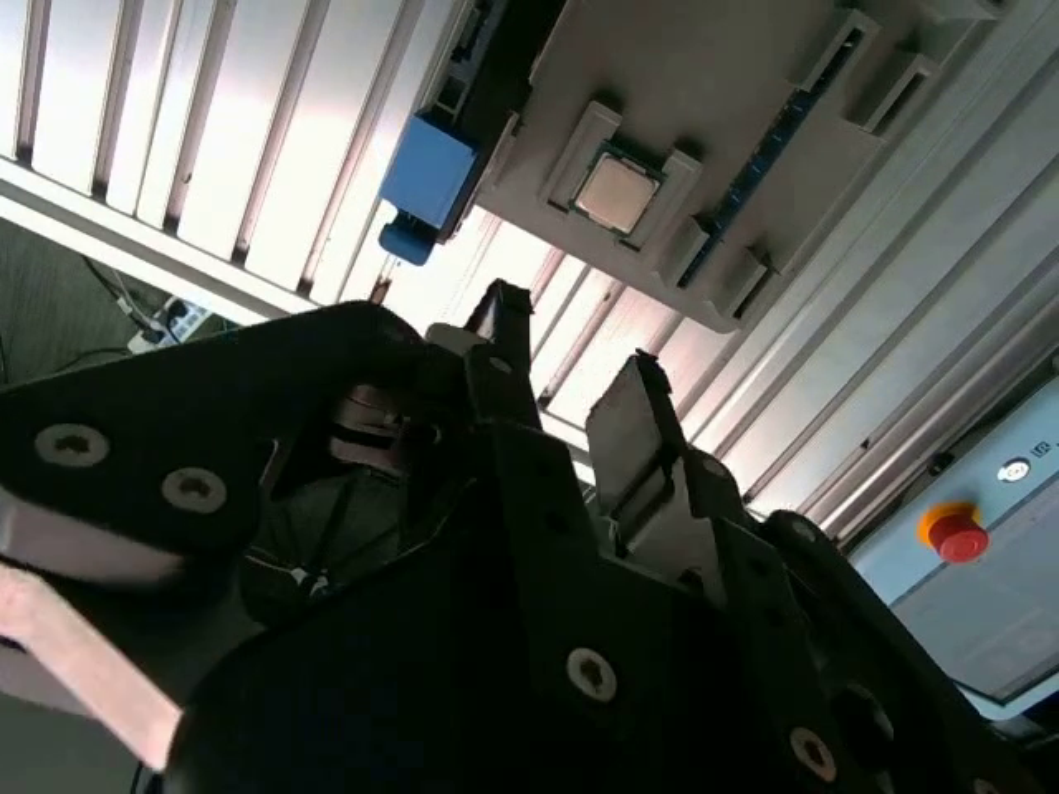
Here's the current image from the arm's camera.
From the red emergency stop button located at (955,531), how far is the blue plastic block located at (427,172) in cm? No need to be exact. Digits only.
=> 37
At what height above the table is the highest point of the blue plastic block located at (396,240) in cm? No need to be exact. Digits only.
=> 17
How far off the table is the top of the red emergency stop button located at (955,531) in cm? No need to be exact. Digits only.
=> 6
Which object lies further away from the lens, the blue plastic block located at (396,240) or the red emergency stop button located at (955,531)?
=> red emergency stop button
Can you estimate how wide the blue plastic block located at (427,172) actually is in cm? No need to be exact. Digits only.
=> 2
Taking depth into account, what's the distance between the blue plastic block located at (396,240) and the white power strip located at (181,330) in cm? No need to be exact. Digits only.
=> 130
